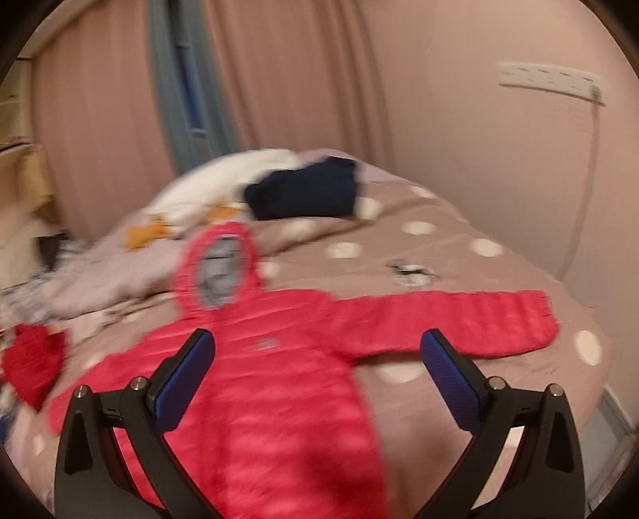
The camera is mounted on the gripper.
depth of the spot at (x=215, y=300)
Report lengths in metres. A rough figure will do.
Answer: 0.47
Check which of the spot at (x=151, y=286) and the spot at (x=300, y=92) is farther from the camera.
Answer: spot at (x=300, y=92)
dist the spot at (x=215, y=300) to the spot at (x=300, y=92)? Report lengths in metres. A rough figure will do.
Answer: 1.16
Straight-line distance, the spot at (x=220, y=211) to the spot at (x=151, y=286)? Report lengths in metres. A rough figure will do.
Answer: 0.31
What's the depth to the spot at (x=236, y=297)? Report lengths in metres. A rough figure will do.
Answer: 0.46
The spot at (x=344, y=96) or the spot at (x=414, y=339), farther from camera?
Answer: spot at (x=344, y=96)
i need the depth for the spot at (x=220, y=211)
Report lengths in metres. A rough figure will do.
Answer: 0.71
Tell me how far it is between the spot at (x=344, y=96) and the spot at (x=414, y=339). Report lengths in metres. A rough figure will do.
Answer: 1.36
